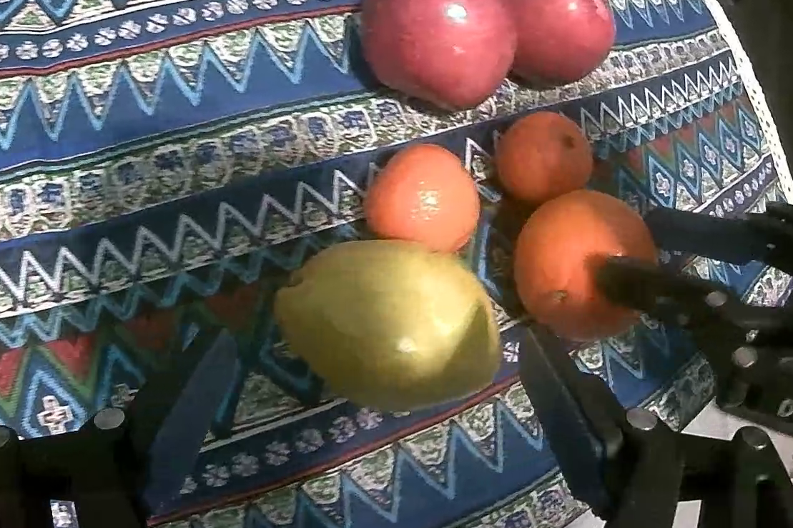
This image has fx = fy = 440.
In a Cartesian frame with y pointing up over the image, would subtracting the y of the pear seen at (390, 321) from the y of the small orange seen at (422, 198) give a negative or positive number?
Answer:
positive
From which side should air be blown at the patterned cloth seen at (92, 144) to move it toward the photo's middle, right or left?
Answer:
left
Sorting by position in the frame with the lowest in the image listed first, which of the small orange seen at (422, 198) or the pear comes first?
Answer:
the pear
